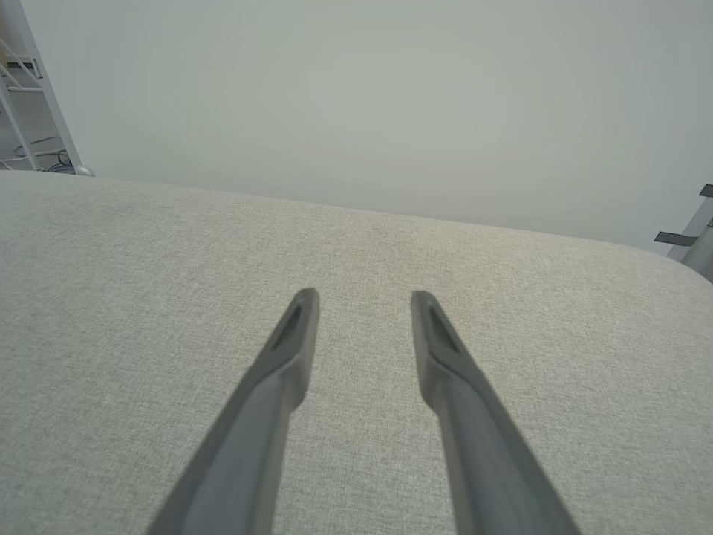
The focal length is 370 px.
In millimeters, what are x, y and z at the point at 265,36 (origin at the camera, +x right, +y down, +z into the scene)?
(-137, -348, 537)

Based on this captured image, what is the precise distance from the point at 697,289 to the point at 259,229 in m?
0.476

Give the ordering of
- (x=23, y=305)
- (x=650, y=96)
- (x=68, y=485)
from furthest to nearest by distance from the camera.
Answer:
(x=650, y=96) > (x=23, y=305) > (x=68, y=485)

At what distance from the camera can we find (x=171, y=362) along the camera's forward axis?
24.7 centimetres

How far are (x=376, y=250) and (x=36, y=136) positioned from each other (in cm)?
189.1

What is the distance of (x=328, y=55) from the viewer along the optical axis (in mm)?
538

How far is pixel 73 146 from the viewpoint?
2.398 ft

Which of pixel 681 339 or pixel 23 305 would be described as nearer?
pixel 23 305

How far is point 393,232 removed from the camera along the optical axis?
1.356 feet

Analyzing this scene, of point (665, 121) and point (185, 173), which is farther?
point (185, 173)

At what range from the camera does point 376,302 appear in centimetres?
30.8

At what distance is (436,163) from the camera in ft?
2.001

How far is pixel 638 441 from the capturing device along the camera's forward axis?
0.230 metres

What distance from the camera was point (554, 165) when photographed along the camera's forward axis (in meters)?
0.576

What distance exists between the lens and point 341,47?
20.78 inches

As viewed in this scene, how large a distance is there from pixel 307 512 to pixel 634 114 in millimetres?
637

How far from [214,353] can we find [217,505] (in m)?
0.212

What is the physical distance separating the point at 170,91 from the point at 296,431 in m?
0.639

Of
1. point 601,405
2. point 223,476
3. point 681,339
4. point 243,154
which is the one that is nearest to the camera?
point 223,476

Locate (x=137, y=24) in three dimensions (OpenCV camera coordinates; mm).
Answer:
(-349, -389, 558)

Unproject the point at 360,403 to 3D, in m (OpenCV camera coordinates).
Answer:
(0.003, 0.088, 0.234)

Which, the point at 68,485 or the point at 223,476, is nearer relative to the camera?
the point at 223,476

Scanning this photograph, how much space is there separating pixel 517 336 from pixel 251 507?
0.273 m
